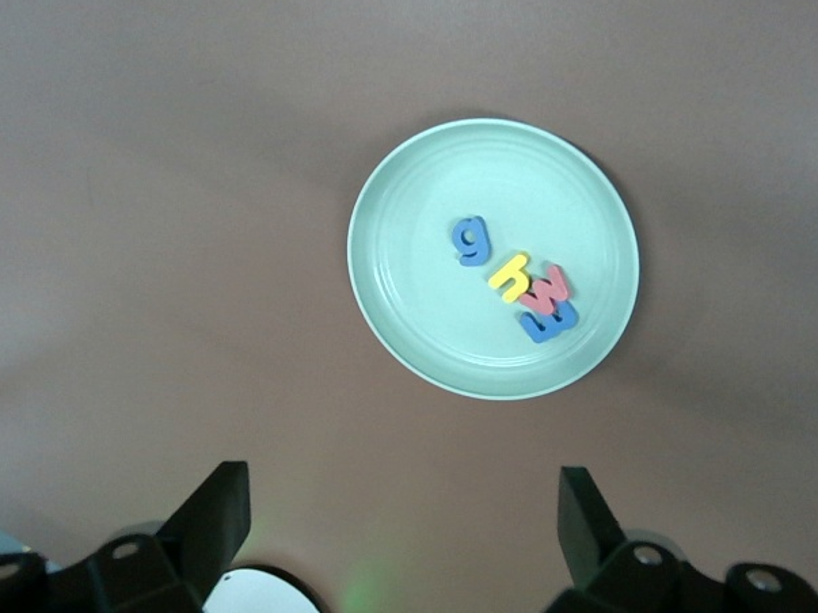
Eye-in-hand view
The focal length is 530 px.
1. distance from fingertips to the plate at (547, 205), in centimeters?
23.7
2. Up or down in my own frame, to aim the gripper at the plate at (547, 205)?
up
